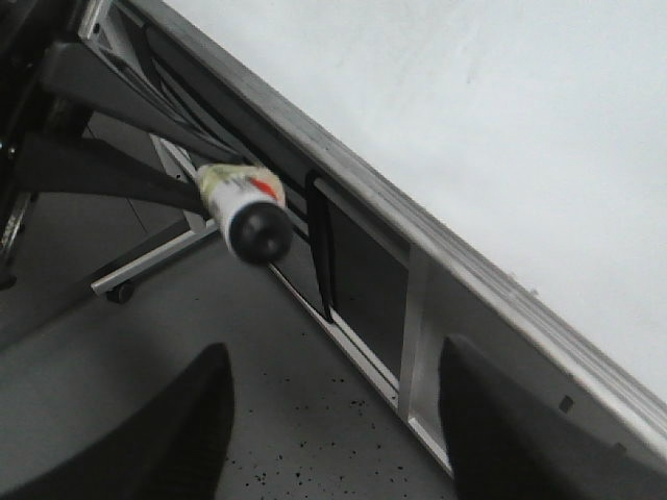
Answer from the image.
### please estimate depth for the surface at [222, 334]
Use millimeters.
1262 millimeters

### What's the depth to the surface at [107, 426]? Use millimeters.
1133 millimeters

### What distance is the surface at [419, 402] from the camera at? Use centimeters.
59.0 centimeters

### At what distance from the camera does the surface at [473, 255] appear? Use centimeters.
27.4 centimeters

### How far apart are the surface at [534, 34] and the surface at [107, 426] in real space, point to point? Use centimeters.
117.8 centimeters

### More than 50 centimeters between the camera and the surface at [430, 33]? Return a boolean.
False

